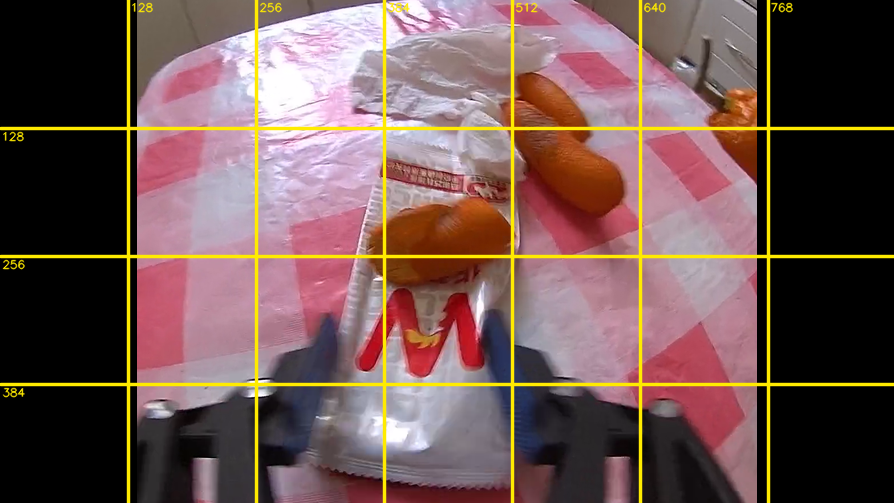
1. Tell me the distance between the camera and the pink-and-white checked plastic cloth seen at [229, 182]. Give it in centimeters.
Depth: 16.2cm.
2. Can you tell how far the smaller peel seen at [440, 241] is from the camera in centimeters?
The depth is 12.5cm.
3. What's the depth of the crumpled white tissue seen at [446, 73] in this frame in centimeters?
Roughly 20.5cm.
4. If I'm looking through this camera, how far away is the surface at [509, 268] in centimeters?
14.1cm or so.
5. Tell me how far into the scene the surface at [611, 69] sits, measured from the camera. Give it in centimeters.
It's about 24.8cm away.
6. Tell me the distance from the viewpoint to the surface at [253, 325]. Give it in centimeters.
It's 12.2cm away.
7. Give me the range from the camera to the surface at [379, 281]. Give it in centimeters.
Its depth is about 13.3cm.
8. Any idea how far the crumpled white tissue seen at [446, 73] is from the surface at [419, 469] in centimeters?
Estimated: 21.3cm.
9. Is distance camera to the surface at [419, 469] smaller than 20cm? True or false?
True
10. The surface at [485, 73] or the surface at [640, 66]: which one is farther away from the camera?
The surface at [640, 66], it's more distant.
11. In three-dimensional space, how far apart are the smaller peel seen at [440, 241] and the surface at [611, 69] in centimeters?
Estimated: 24.3cm.
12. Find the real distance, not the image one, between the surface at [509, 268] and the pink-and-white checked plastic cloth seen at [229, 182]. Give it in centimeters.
About 15.1cm, straight-line.
